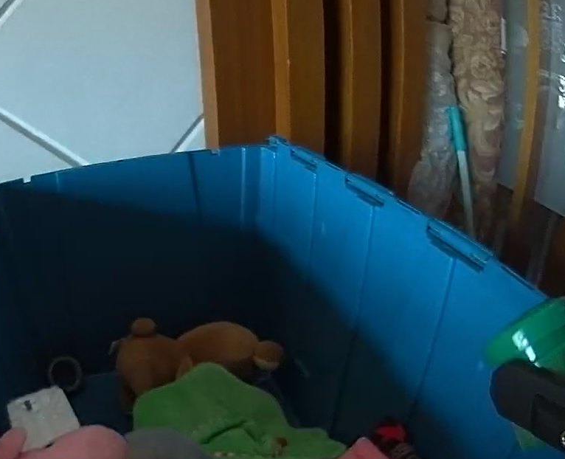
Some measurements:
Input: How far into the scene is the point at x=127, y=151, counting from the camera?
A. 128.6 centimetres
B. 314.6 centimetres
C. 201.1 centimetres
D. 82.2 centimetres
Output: D
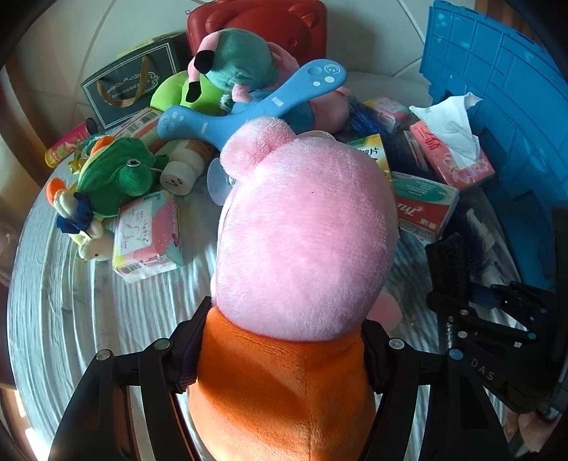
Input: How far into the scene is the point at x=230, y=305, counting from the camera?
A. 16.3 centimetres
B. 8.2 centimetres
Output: B
